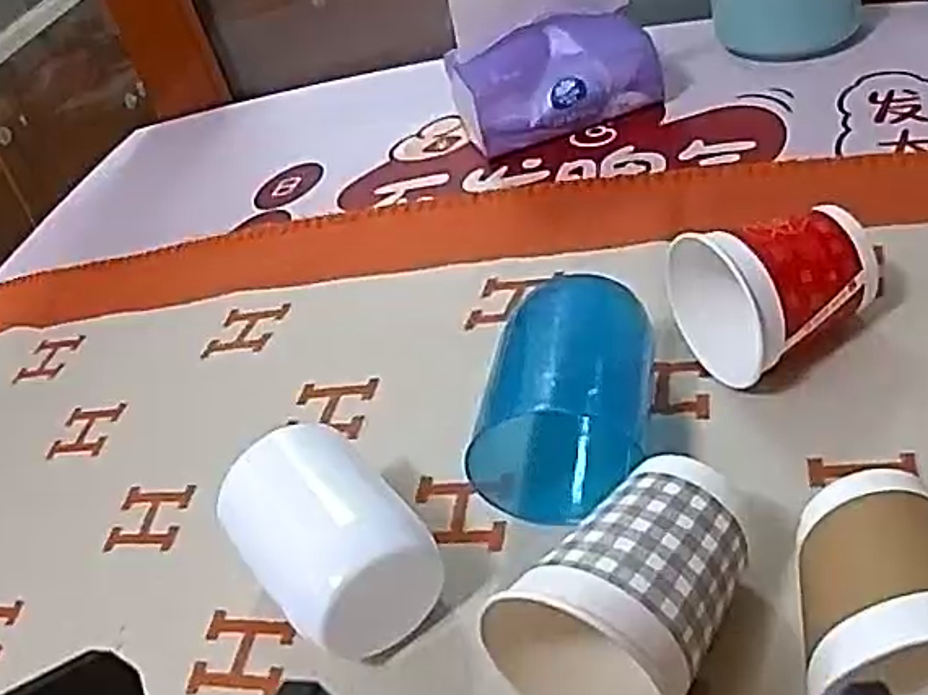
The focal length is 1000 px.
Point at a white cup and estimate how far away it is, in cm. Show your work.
Position in the image: (328, 537)
Edge pixels: (266, 595), (395, 488)
Span in the image = √((395 - 266)² + (595 - 488)²) = 168 px
True span ≈ 6.6 cm
Depth = focal length × true span / span in the image = 1000 × 6.6 / 168 = 39.3 cm
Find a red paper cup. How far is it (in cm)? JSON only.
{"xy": [767, 293], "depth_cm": 40.6}
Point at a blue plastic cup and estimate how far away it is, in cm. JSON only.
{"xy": [564, 399], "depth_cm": 38.3}
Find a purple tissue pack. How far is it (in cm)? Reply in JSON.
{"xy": [555, 87], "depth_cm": 64.3}
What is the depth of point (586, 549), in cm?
31.4
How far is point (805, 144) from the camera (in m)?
0.59
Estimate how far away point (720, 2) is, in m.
0.68
